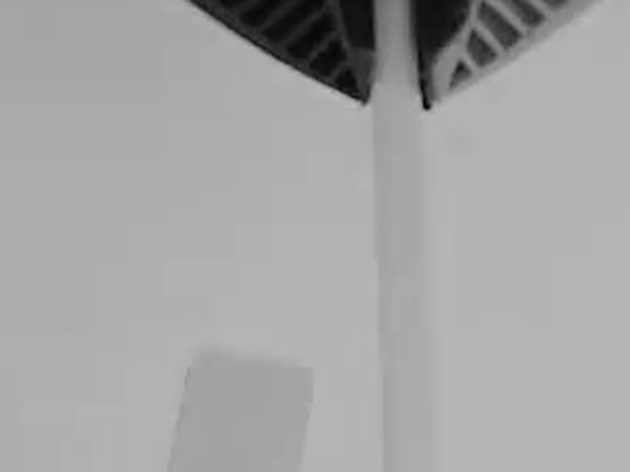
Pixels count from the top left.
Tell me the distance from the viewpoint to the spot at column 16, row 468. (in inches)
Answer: The spot at column 16, row 468 sits about 16.4 inches away.
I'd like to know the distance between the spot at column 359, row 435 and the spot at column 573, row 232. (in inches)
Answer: Just about 4.5 inches.
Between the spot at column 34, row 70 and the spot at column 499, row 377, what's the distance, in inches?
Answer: Around 9.9 inches.
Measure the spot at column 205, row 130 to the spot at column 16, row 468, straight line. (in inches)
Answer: Close to 6.4 inches.
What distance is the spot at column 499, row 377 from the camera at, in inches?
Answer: 15.0 inches.
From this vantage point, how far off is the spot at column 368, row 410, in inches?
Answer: I'd say 15.4 inches.
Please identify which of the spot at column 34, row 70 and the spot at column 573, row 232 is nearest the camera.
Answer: The nearer one is the spot at column 573, row 232.
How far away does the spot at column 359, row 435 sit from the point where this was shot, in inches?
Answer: The camera is 15.3 inches from the spot at column 359, row 435.
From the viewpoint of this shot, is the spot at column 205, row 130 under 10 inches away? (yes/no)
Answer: no
